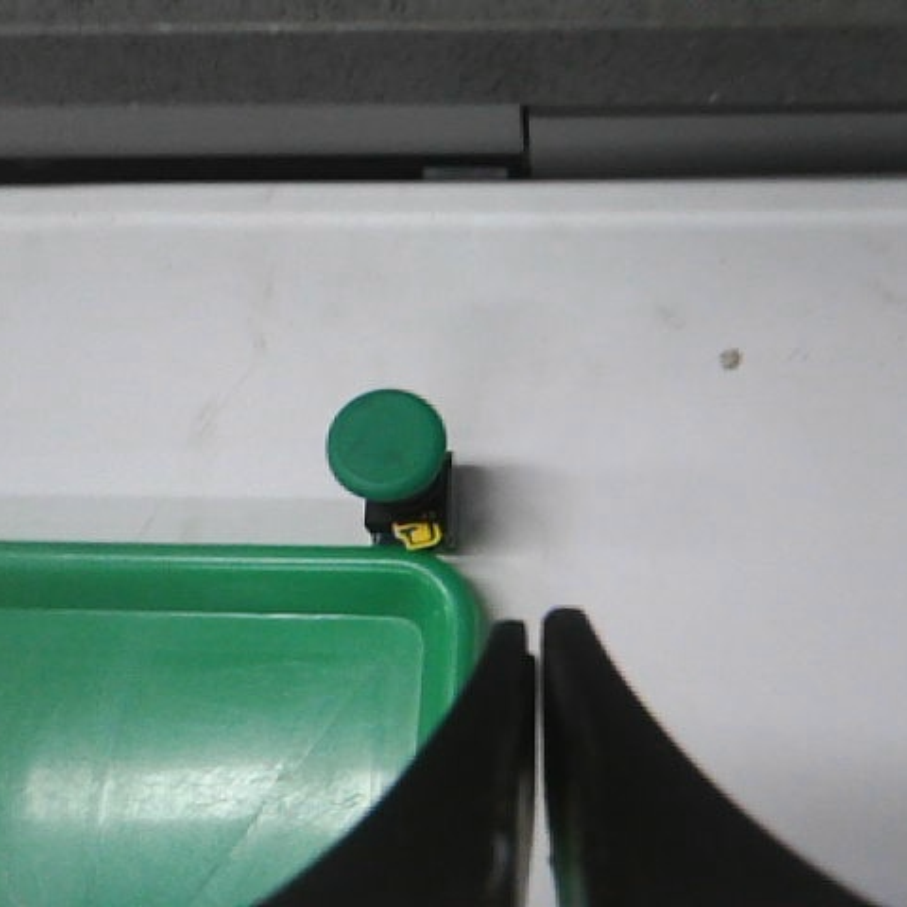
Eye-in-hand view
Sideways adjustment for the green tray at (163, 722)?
left 5.3 inches
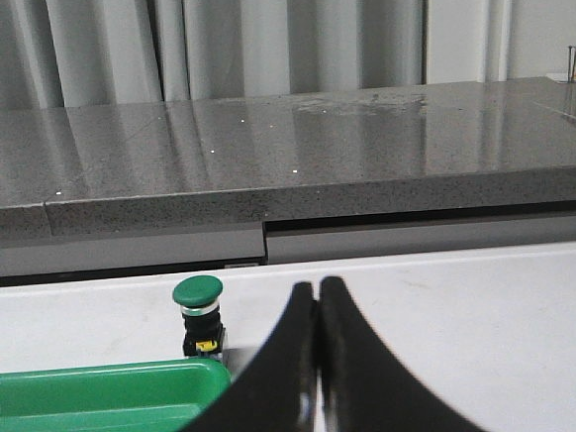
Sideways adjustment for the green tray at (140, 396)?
left 5.3 inches
